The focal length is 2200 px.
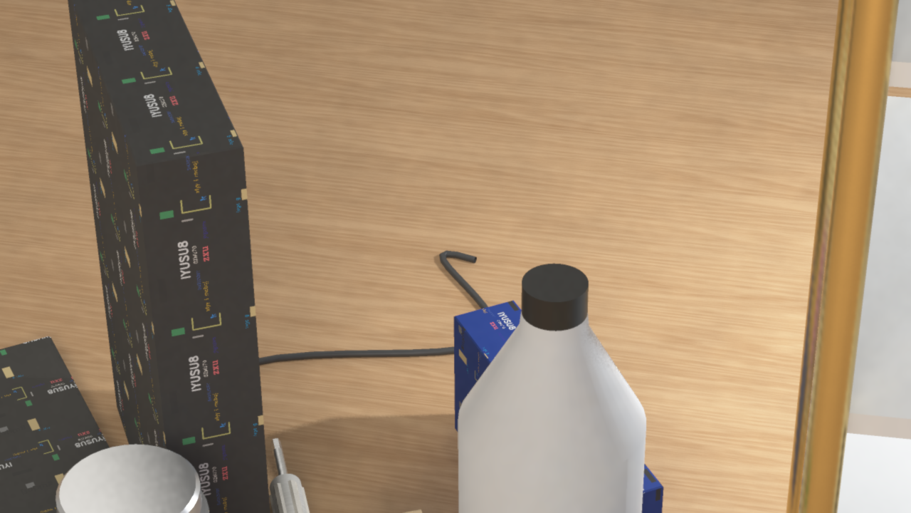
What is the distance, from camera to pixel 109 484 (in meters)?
1.127

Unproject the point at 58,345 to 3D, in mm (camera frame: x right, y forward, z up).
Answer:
(-265, 1466, -59)

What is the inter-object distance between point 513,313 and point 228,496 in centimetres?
22.7

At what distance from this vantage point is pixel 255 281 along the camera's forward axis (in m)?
1.526

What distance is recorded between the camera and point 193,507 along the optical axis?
1.116 metres

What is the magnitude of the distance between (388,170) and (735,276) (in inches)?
11.05

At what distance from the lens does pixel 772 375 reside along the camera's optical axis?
4.706ft

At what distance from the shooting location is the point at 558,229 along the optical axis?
157.6cm

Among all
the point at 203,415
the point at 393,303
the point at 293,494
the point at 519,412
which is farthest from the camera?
the point at 393,303

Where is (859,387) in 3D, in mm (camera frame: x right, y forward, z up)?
(163, 889, -53)

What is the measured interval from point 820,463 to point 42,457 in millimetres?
622

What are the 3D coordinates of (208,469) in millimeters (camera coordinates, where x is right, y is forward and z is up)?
(-135, 1199, -116)

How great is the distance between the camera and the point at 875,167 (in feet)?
2.642

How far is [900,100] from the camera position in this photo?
1.075 meters

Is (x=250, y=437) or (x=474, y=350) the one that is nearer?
(x=250, y=437)

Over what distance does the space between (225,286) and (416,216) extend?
1.526 feet

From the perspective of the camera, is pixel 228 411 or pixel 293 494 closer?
pixel 228 411

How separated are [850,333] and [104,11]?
52.8cm

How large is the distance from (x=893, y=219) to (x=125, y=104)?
39.6cm

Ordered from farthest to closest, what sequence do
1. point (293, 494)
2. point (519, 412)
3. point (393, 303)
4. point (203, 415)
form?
1. point (393, 303)
2. point (293, 494)
3. point (203, 415)
4. point (519, 412)

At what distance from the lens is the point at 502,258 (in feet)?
5.075

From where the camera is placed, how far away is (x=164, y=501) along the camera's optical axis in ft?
3.662
